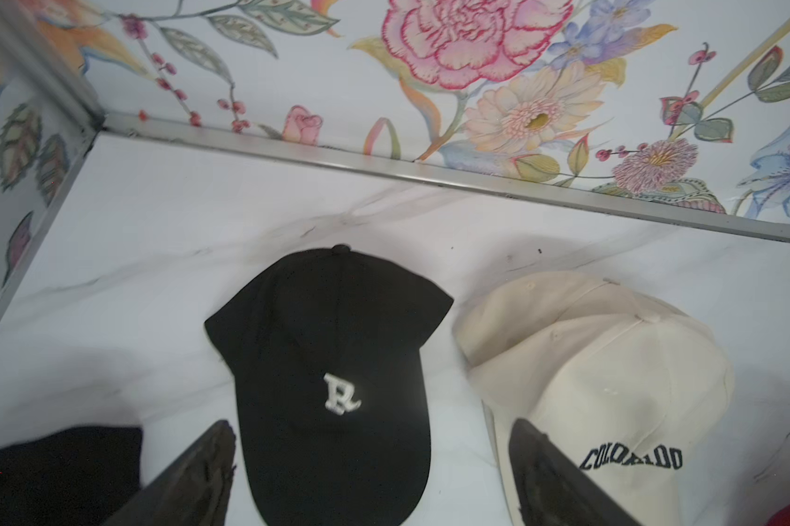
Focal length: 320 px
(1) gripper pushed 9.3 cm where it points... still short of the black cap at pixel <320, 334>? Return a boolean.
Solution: true
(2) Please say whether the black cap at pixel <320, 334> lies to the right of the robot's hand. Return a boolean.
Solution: false
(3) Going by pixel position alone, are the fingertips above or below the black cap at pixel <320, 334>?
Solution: below
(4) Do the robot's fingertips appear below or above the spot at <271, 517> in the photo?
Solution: above
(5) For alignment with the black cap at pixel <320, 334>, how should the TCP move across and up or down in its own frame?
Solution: 4.1 cm left, 6.6 cm down
